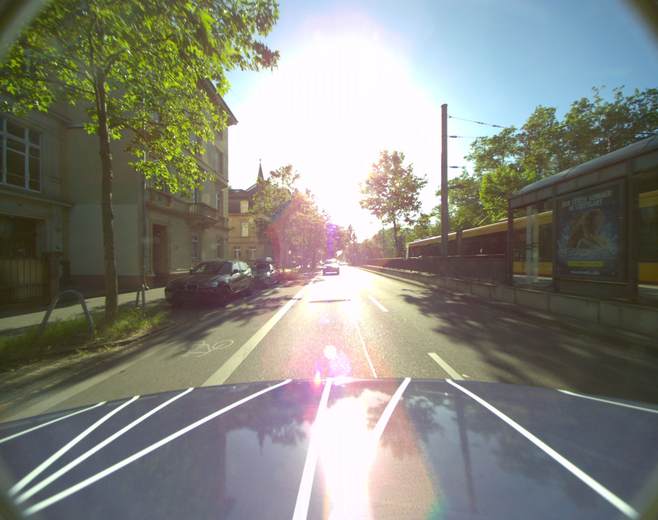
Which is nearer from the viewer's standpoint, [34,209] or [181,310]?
[181,310]

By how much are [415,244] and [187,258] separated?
21.2 meters

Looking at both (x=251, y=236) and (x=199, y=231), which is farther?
(x=251, y=236)

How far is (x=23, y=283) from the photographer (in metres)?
7.50

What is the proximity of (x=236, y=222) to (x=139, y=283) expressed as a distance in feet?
77.6

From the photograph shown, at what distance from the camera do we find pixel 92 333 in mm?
4598

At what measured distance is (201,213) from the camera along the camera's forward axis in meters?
15.4

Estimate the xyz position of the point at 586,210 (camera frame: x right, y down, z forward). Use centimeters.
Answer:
(519, -105, 469)

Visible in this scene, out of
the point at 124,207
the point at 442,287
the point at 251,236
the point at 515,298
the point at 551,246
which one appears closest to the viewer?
the point at 551,246

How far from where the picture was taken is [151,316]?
6.04 meters

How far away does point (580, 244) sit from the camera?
4.82 m

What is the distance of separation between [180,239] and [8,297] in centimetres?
794

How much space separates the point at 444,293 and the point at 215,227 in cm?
1586

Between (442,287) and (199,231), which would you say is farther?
(199,231)

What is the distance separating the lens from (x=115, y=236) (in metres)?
11.5

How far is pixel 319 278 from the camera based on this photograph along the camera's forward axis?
21868 millimetres

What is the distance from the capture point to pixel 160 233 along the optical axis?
1361 cm

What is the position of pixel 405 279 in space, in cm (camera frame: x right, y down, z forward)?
(471, 108, 1453)

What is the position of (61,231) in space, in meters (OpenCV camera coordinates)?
(-13.13, -1.50, 11.29)

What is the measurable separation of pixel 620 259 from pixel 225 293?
9.77 metres

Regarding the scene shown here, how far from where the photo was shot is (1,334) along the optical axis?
5265 millimetres

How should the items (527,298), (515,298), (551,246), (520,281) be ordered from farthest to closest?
(520,281), (515,298), (527,298), (551,246)

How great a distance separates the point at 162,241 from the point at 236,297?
26.1 feet
